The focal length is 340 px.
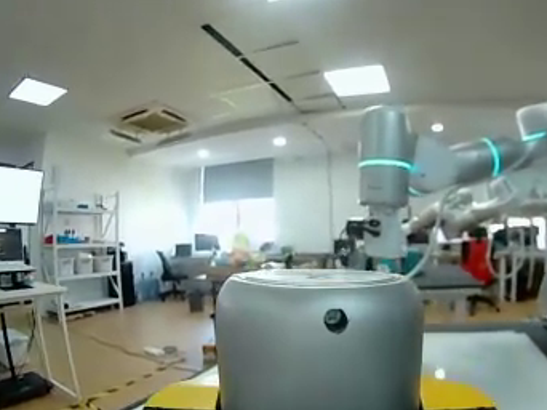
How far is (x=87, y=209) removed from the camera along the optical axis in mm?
4433

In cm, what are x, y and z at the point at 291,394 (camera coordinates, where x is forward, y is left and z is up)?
(6.3, -0.3, -3.9)

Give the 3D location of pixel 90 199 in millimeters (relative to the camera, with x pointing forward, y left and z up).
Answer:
(4682, 2833, 135)

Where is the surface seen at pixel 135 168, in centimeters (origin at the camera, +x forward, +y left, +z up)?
(543.7, 237.1, 63.5)

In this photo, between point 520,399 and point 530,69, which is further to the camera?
point 530,69

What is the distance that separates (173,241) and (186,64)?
3.57 m

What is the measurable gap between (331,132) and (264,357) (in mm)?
4879

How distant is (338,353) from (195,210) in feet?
19.87

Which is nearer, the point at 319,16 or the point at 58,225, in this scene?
the point at 319,16

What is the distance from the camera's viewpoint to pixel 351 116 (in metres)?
4.17

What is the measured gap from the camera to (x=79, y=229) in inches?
175.96

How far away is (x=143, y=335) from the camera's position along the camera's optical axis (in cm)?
326.6

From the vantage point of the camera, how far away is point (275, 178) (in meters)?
5.34

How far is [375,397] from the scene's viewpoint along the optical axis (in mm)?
62

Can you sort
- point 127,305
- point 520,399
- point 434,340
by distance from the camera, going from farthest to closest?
1. point 127,305
2. point 434,340
3. point 520,399

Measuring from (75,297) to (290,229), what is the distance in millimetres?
3390

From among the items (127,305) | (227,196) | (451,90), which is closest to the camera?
(451,90)

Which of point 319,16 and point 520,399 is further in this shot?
point 319,16

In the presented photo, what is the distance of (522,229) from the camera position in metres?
3.79

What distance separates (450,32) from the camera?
2267mm

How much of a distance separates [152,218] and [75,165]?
165.3 cm

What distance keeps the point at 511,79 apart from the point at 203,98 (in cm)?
341.4

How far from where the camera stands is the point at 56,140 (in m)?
4.25
